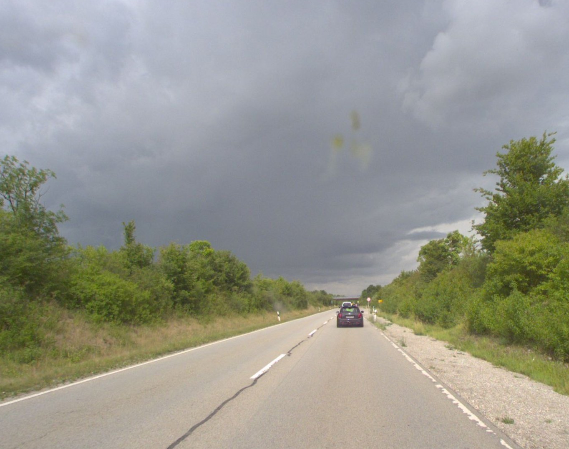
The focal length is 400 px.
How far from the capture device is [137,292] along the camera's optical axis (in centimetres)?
2206

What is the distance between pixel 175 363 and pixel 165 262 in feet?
58.2

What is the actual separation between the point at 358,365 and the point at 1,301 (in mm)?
11337

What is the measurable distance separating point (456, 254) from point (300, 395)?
36.1 metres

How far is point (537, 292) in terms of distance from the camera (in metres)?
14.2

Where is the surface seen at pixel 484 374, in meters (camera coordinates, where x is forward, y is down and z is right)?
(8.01, 3.22, 4.44)

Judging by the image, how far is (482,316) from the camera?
1451cm

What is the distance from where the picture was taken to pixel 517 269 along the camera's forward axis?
1482cm

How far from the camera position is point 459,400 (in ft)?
18.1

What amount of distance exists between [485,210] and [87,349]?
778 inches

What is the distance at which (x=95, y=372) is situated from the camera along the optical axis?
10.2m

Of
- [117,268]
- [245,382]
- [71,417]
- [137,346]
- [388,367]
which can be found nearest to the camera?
[71,417]

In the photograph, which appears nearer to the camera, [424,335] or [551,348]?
[551,348]

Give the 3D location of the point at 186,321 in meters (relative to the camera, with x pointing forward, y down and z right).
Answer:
(25.93, 6.10, -6.01)

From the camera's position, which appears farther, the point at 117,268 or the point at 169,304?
the point at 169,304

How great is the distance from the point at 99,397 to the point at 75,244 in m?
17.7

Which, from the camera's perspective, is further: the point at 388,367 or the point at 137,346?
the point at 137,346

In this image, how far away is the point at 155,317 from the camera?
2284 cm

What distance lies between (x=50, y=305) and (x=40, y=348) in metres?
3.94

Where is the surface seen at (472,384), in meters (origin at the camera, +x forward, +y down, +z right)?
(6.89, 2.95, 3.57)

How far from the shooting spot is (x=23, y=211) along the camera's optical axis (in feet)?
60.2

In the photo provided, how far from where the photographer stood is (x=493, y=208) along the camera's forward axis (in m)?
21.7

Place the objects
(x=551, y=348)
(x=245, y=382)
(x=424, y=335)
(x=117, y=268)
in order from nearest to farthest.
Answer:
(x=245, y=382), (x=551, y=348), (x=424, y=335), (x=117, y=268)
